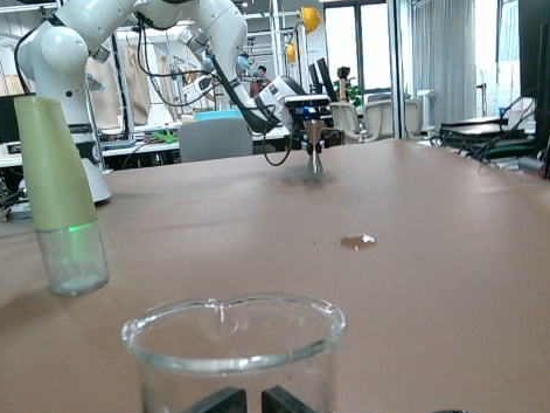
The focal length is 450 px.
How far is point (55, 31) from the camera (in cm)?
92.7
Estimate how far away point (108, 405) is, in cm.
33.9
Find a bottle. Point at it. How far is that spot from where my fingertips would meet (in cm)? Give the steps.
Where the fingertips would meet: pixel (258, 390), depth ≈ 16.4 cm
Bottle: pixel (63, 208), depth ≈ 53.1 cm
Forward = object depth − fingertip depth = 53.1 − 16.4 = 36.7 cm
Right of the fingertips ≈ -25.4 cm
Down from the fingertips ≈ -7.9 cm
Total distance = √(forward² + right² + down²) = √(36.7² + (-25.4)² + (-7.9)²) = 45.3 cm
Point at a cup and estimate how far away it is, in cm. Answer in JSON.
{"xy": [236, 372], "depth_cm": 9.5}
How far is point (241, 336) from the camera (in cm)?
14.1
